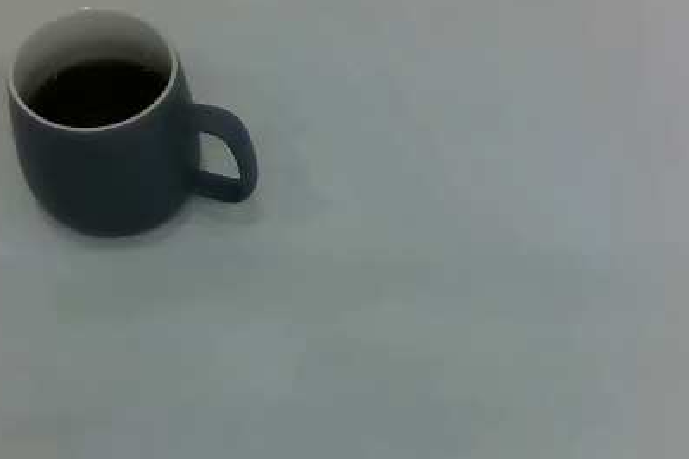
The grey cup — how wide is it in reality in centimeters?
9.0
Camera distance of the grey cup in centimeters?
50.8
